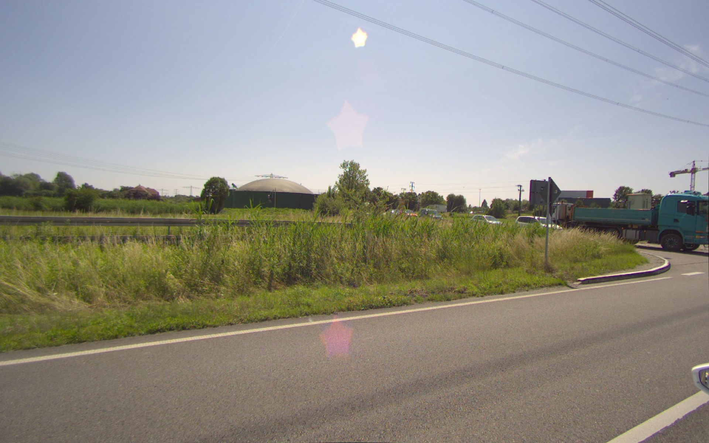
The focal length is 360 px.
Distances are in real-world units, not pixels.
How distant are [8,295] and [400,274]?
7.72 m

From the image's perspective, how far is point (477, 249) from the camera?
11454 mm

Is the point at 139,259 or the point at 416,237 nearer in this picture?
the point at 139,259

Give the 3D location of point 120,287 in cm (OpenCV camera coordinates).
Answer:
(-433, 111, 667)

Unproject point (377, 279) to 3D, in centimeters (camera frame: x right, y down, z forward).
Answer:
(52, 133, 909)

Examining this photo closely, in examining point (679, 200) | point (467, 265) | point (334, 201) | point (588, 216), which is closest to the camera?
point (467, 265)

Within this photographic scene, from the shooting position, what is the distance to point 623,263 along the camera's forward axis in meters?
12.4

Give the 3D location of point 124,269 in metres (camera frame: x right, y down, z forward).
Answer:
(-4.49, 0.84, 7.00)

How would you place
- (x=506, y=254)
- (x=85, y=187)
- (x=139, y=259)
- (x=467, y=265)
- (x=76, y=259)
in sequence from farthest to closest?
(x=85, y=187), (x=506, y=254), (x=467, y=265), (x=139, y=259), (x=76, y=259)

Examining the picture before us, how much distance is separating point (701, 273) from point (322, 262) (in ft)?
40.8

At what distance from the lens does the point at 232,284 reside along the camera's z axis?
7.59 metres

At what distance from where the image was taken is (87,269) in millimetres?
6635

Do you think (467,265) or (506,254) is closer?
(467,265)

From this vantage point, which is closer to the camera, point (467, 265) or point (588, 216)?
point (467, 265)

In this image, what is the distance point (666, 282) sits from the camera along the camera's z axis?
9.69 m

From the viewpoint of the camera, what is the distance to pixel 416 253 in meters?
10.7

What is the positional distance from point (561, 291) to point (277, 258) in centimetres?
682

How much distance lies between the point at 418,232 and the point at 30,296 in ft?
29.5

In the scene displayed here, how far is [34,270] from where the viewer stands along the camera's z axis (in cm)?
617

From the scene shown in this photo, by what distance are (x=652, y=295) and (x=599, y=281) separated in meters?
1.90

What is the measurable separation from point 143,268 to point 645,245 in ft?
88.2

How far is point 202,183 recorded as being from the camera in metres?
75.6

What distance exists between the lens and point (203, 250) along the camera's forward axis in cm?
792
